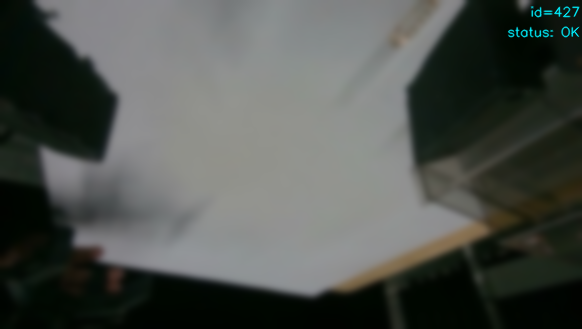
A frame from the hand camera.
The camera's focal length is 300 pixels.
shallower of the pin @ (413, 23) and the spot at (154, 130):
the pin @ (413, 23)
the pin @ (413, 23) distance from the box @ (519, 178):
127mm
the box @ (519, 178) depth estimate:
201mm
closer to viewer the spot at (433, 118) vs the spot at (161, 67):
the spot at (433, 118)
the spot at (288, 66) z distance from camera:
214mm
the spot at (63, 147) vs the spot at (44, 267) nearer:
the spot at (63, 147)
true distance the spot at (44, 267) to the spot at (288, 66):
264mm
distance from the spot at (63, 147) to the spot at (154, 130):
207mm
